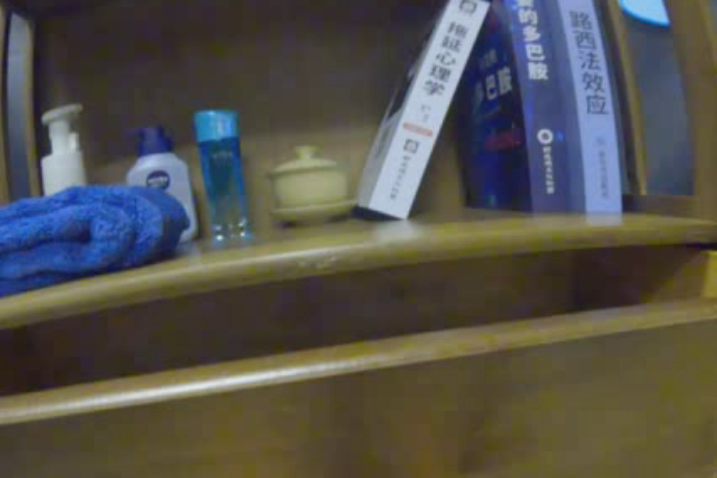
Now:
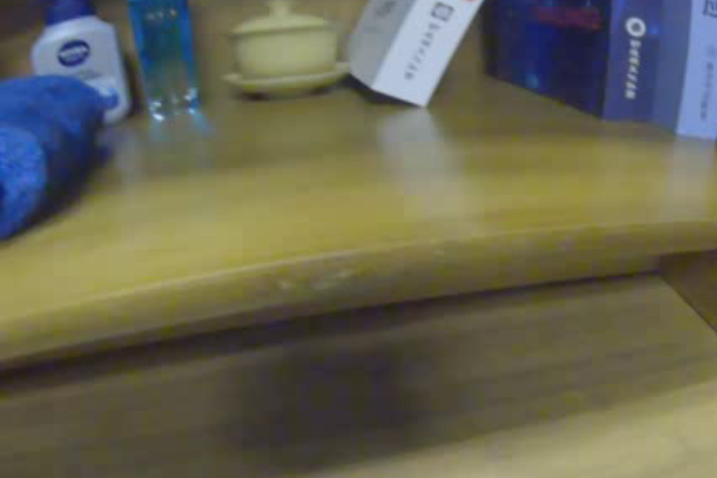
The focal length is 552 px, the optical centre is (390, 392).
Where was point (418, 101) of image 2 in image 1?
[400, 215]
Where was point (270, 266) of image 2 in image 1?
[297, 257]
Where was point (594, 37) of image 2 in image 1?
[520, 151]
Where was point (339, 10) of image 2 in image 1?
[350, 157]
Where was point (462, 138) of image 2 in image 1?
[423, 224]
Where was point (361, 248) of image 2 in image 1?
[345, 249]
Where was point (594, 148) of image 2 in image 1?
[512, 220]
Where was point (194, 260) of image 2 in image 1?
[256, 259]
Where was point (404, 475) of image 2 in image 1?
hidden
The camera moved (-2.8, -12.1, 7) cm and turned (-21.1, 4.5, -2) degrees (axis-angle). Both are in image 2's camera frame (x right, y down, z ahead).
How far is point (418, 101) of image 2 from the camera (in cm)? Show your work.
Match in image 1: (400, 215)
Lens distortion: too large to triangulate
Depth ≈ 26.4 cm
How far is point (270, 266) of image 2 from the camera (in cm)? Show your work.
Match in image 1: (297, 257)
Lens distortion: too large to triangulate
Depth ≈ 12.9 cm
